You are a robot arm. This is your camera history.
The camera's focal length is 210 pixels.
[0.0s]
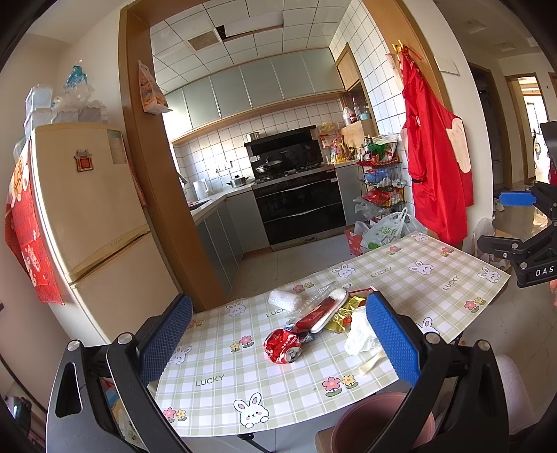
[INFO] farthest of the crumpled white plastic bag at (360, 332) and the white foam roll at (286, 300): white foam roll
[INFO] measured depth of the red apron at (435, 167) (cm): 79.9
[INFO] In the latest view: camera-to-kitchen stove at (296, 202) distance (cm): 231.8
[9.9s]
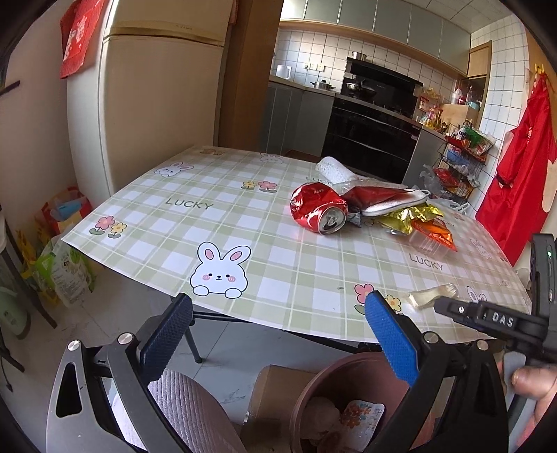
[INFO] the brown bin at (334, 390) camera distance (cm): 36.9
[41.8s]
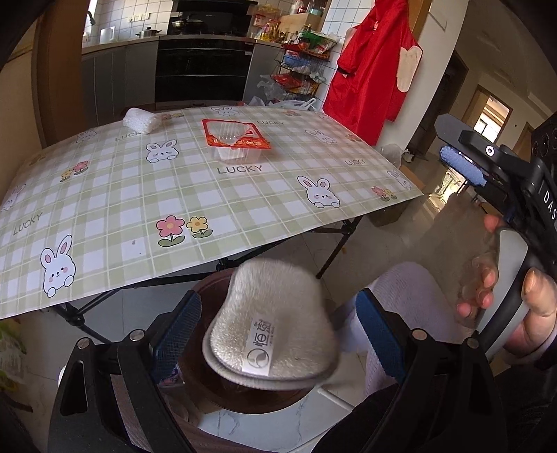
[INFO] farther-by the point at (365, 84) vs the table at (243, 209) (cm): 40.2
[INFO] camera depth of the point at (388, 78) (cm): 71.0
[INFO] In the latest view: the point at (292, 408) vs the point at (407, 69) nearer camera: point at (292, 408)
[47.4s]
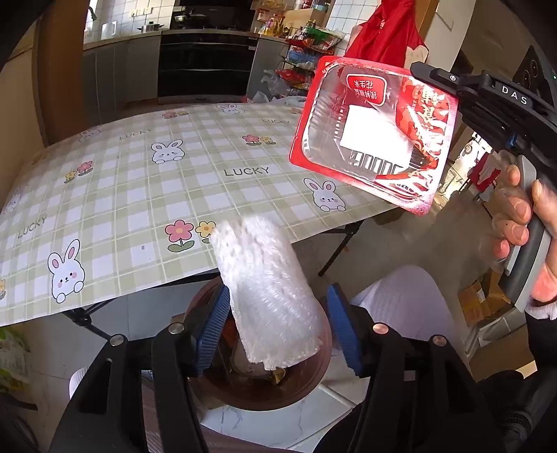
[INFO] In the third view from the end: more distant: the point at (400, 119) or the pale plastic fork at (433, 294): point at (400, 119)
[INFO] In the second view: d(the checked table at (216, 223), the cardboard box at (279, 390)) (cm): 42.8
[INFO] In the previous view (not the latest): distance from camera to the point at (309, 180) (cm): 43.3
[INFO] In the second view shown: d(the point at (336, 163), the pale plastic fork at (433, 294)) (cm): 40.0
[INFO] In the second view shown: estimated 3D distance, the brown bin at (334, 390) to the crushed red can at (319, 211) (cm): 39.2
